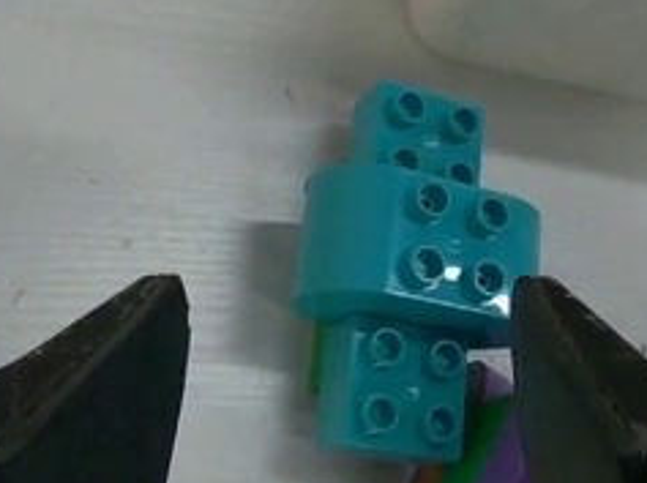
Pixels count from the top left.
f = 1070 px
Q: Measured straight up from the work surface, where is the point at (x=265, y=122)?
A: 0 in
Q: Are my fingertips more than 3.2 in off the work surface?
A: yes
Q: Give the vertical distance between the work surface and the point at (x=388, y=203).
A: 2 in
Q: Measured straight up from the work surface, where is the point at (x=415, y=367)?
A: 1 in
